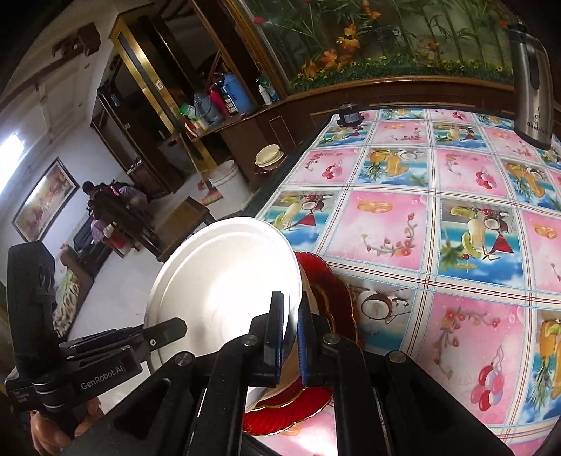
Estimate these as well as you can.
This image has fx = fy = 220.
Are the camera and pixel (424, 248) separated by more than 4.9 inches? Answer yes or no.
yes
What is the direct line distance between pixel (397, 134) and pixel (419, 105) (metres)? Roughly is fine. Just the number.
0.23
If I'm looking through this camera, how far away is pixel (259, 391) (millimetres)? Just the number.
92
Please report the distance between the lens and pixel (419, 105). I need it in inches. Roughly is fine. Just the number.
18
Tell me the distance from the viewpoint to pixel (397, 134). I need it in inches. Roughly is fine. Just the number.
16
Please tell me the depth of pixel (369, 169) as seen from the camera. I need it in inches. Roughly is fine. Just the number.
14
